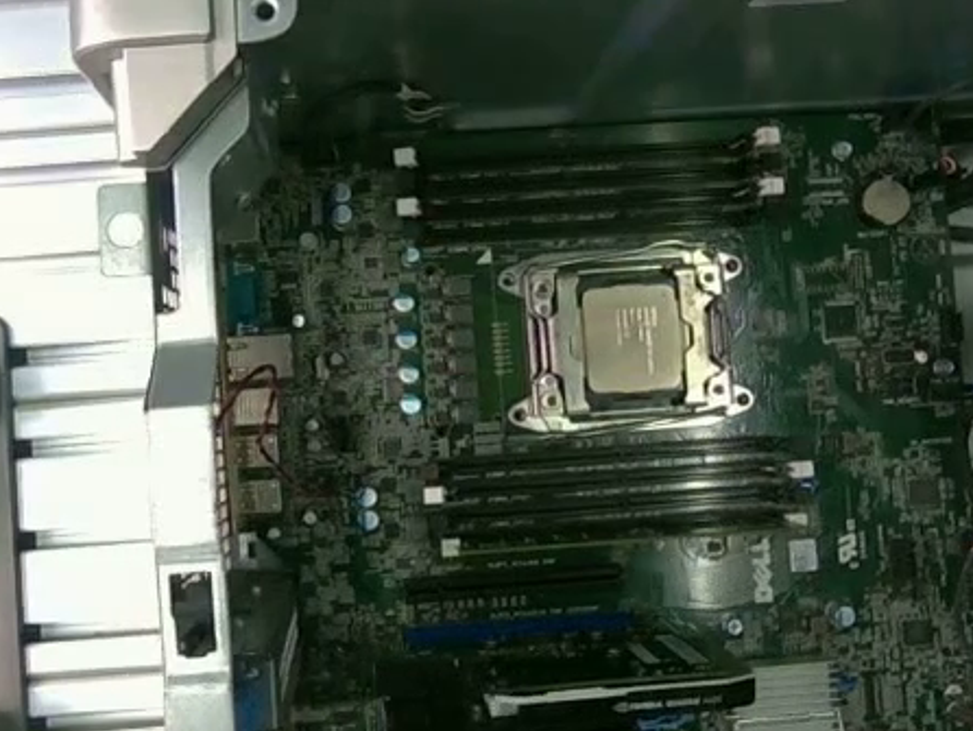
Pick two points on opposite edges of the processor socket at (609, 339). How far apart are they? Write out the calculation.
True span ~ 8.3 cm
Endpoints: (528, 345), (726, 332)
Apparent span = sqrt((726 - 528)**2 + (345 - 332)**2) = 198 px
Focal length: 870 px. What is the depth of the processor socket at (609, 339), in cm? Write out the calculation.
Distance from the camera = focal length * true span / apparent span = 870 * 8.3 / 198 = 36.5 cm
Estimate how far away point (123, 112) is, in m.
0.21
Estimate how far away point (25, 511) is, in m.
0.37
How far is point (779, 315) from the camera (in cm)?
36.1
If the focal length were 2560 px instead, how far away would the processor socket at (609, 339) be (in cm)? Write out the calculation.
Distance from the camera = focal length * true span / apparent span = 2560 * 8.3 / 198 = 107.3 cm
